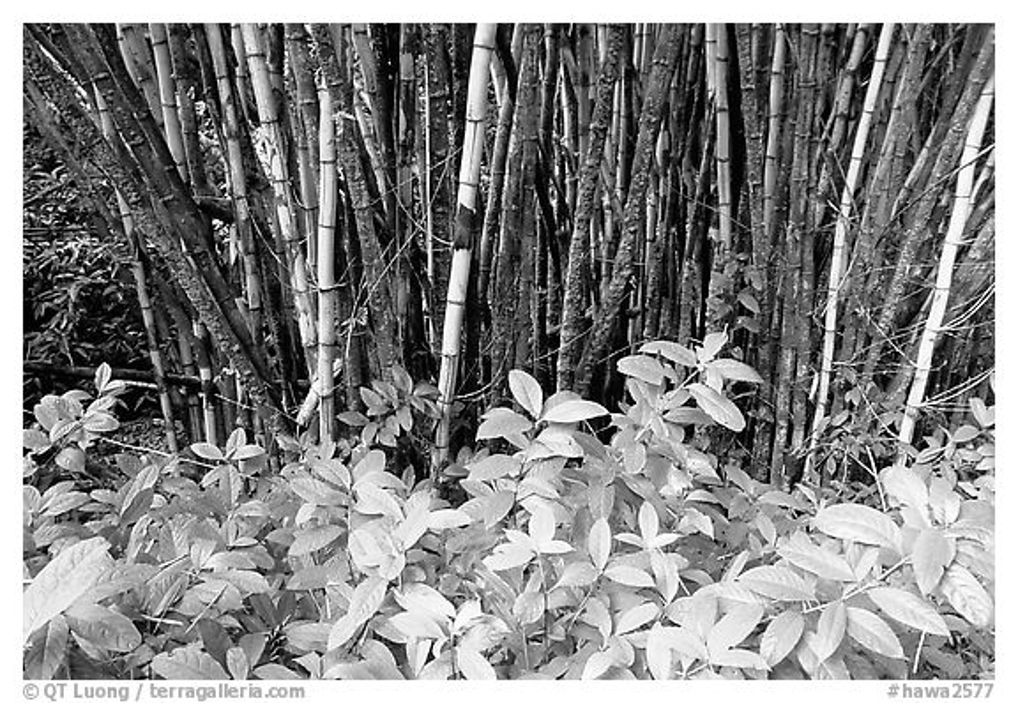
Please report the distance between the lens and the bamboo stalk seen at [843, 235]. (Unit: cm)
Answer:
It's 407.1 cm away.
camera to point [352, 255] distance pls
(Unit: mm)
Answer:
Depth: 3678 mm.
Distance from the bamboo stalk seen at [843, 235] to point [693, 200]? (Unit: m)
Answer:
Around 0.615 m.
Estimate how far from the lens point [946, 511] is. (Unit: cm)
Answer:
I'd estimate 262.0 cm.
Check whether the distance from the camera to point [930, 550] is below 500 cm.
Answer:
yes
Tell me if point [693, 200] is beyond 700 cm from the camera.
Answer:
no
